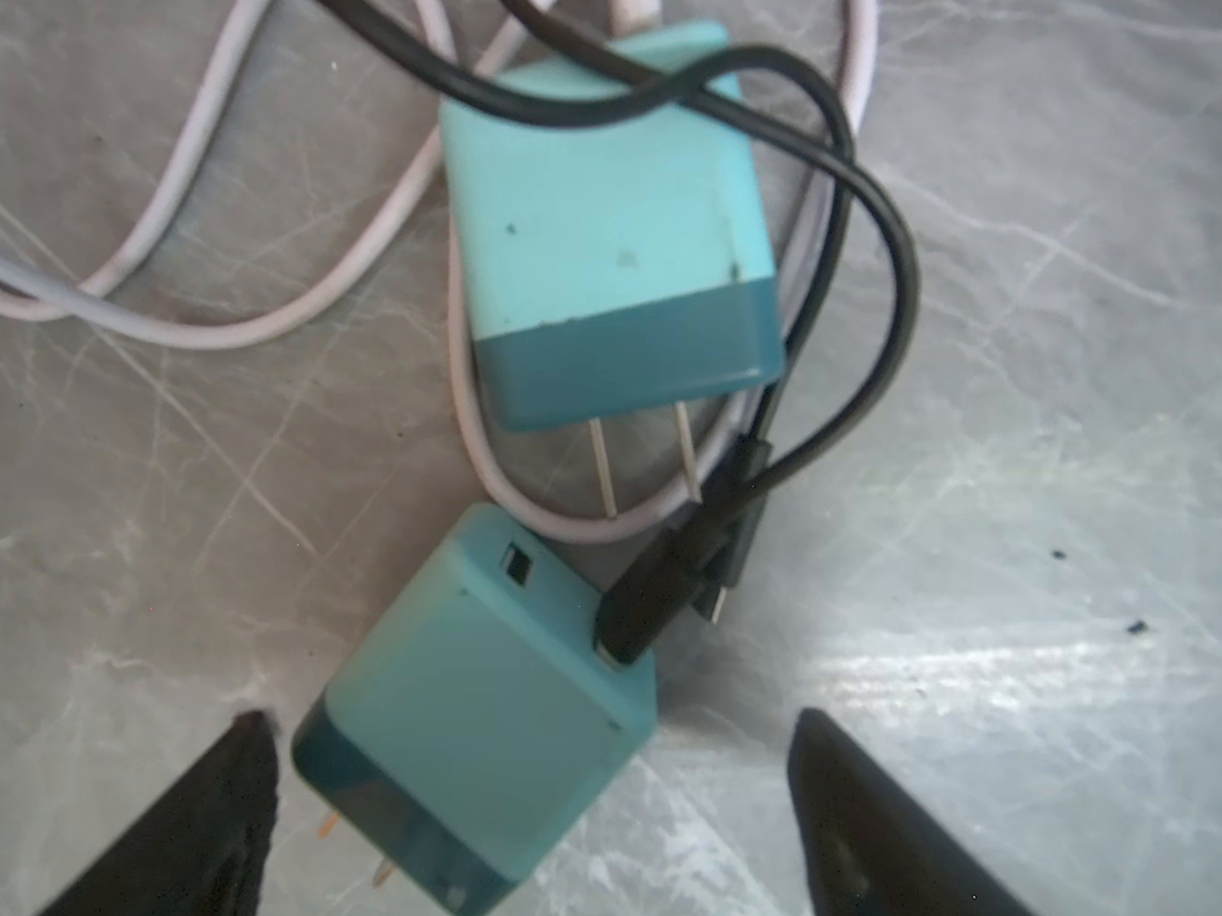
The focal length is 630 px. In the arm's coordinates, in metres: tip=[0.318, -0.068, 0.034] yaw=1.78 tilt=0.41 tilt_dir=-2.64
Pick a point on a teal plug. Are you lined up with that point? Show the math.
Teal plug: at (486, 740)
Where the gripper would land: (539, 743)
Offset right in the image ≈ -0.007 m
Offset up in the image ≈ 0.004 m
Image right, in the arm's axes = (cos(yaw), sin(yaw)) = (cos(1.78), sin(1.78)) = (-0.208, 0.978)
Image up, in the arm's axes = (-sin(yaw), cos(yaw)) = (-0.978, -0.208)
Move = offset right * image right + offset up * image up = -0.007 * (-0.208, 0.978) + 0.004 * (-0.978, -0.208) = (-0.002, -0.008) m
New position = tip + move = (0.318, -0.068) + (-0.002, -0.008) = (0.316, -0.076) m
Distance to move = sqrt((-0.002)^2 + (-0.008)^2) = 0.008 m
Lined up (within 0.02 m)? 0.008 < 0.02, so yes
